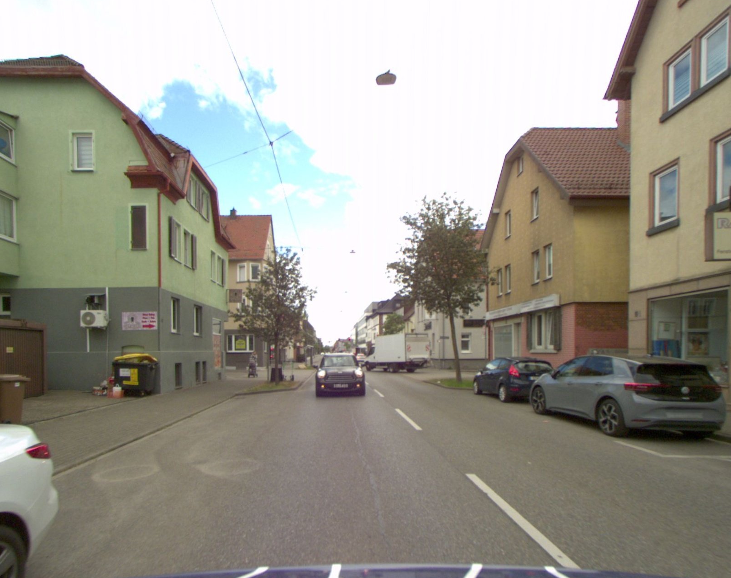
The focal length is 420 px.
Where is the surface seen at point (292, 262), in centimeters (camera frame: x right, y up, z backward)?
(-345, 117, -1952)

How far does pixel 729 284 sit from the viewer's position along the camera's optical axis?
34.9ft

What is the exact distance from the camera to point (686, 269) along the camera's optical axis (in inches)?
470

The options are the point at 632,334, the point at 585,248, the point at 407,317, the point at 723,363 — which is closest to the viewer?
the point at 723,363

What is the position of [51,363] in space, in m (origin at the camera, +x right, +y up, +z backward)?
(-11.45, -2.65, -14.09)

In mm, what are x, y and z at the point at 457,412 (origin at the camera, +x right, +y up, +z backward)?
(2464, -3373, -11089)

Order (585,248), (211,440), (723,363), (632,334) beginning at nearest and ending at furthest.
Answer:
(211,440) < (723,363) < (632,334) < (585,248)

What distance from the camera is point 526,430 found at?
343 inches

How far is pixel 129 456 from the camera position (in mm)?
6590

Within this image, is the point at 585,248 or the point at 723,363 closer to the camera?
the point at 723,363

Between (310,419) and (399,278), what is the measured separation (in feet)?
34.3

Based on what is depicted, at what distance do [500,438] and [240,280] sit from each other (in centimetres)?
3251

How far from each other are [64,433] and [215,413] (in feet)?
13.6

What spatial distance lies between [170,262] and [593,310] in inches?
656

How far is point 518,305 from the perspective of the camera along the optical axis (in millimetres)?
21449

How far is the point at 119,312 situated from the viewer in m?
14.6

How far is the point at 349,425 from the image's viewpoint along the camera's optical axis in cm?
898

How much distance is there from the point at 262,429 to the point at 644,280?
12.1 m

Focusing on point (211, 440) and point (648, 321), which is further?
point (648, 321)

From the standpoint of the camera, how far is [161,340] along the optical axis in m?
14.7

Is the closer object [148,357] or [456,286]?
[148,357]

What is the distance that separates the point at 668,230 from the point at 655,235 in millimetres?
506

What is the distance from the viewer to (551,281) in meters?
18.8
